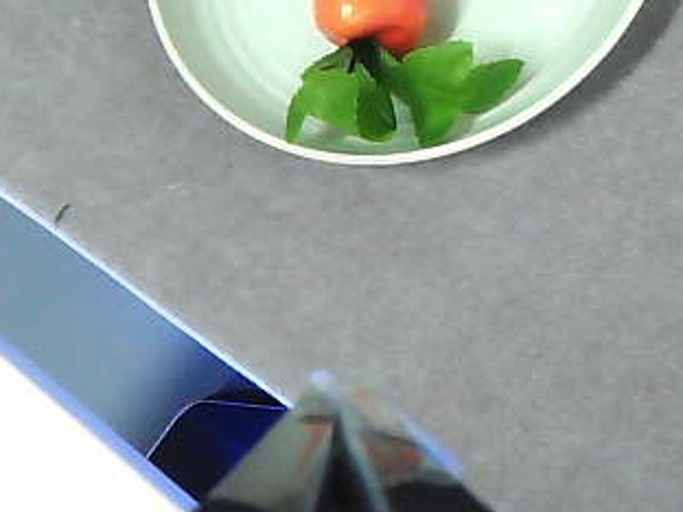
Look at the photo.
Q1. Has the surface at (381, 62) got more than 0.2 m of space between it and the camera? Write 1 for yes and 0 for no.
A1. 1

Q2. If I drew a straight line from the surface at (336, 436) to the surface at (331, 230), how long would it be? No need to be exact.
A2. 0.26 m.

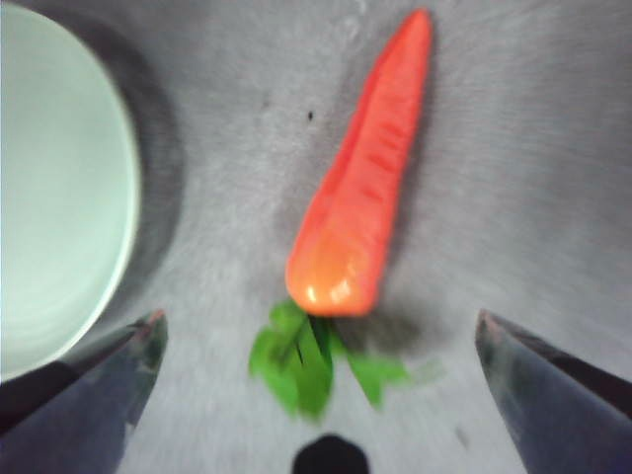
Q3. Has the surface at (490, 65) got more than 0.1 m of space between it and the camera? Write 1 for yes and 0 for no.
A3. 1

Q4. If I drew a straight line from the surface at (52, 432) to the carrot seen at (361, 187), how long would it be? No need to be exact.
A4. 0.14 m.

